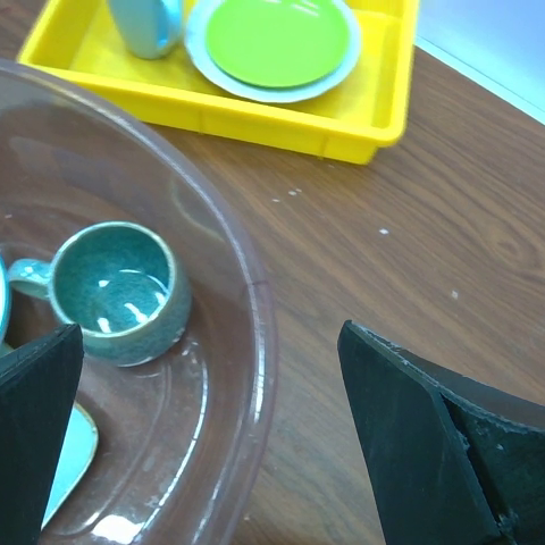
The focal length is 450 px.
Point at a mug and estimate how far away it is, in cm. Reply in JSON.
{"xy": [115, 281], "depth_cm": 39.8}
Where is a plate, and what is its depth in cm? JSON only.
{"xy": [270, 44], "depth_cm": 46.5}
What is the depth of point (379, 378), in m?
0.113
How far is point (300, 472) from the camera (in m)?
0.354
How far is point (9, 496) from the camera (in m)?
0.097
